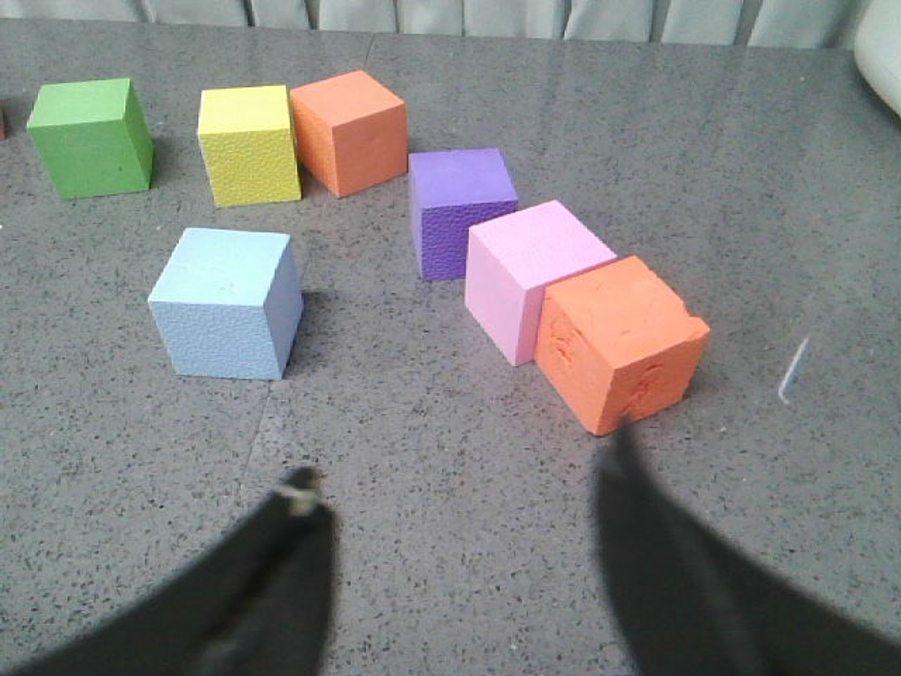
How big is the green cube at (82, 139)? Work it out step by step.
Real span ≈ 7.7 cm
Edges: (36, 144), (148, 132)
Span in pixels = √((148 − 36)² + (144 − 132)²) = 113 px
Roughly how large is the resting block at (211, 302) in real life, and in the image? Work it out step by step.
Real span ≈ 8.9 cm
Edges: (148, 299), (301, 308)
Span in pixels = √((301 − 148)² + (308 − 299)²) = 153 px
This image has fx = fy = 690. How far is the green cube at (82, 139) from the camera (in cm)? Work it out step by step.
Depth = focal length × real span ÷ span in pixels = 690 × 7.7 ÷ 113 = 47.0 cm
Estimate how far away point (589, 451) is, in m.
0.362
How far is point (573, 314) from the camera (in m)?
0.348
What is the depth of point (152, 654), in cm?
6.5
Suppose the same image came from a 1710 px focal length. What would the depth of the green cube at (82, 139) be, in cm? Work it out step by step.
Depth = focal length × real span ÷ span in pixels = 1710 × 7.7 ÷ 113 = 116.5 cm
